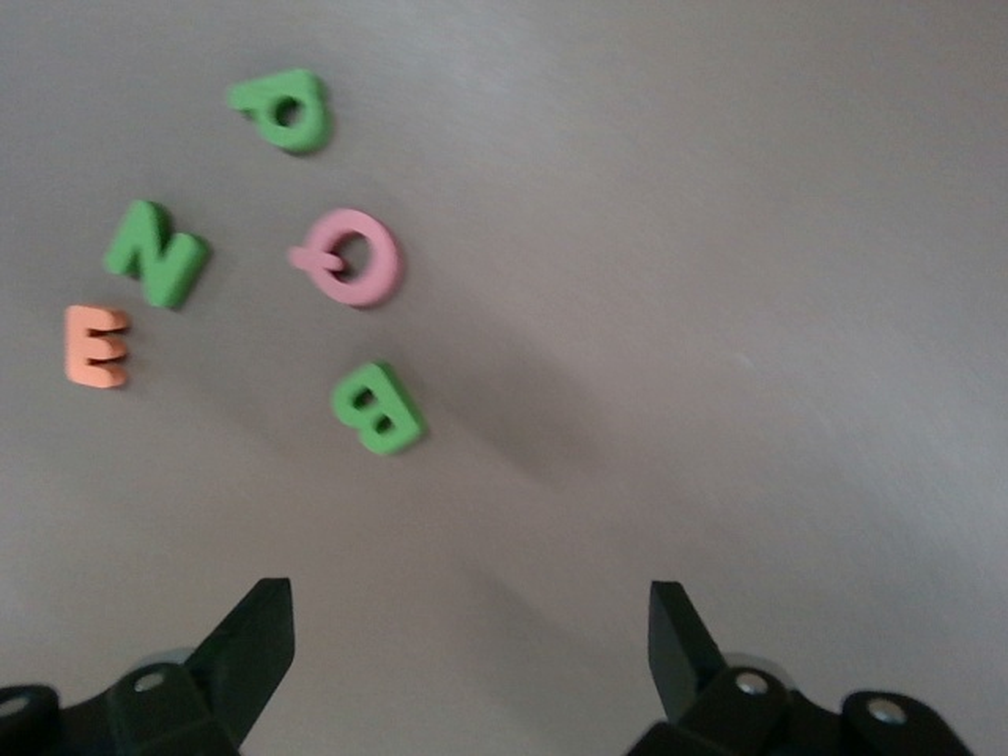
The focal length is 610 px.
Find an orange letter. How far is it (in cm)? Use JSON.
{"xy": [88, 350], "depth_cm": 24.0}
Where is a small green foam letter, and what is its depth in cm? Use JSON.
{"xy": [372, 402], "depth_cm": 22.8}
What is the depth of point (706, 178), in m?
0.20
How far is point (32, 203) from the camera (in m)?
0.24
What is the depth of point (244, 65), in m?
0.22
